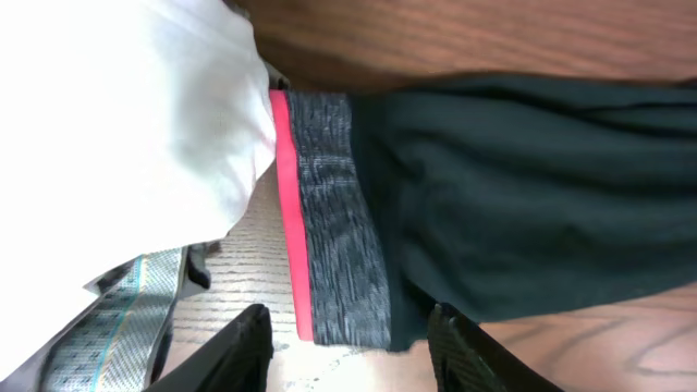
Operator: Which lateral direction should the end effector move to get clear of the white garment at pixel 138,134?
Robot: right
Operator: Moving the cloth at pixel 499,201 horizontally to reach the white garment at pixel 138,134: right or left?
Robot: left
Operator: Destination is the white garment at pixel 138,134. Moving the cloth at pixel 499,201 there: closer to the camera or farther from the camera?
Robot: closer
Operator: Answer down or up: on screen, which way is the white garment at pixel 138,134 from the cloth at pixel 499,201?
Robot: up
